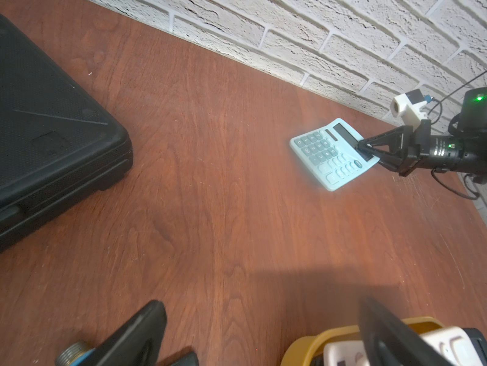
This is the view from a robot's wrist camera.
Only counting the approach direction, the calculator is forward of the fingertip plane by 0.33 m.
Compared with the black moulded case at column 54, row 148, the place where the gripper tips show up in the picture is lower.
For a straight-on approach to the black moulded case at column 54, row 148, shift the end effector 0.18 m to the left and 0.04 m up.
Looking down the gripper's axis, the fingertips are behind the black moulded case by 0.11 m.
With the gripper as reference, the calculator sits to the right.
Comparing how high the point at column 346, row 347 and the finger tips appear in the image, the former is lower.
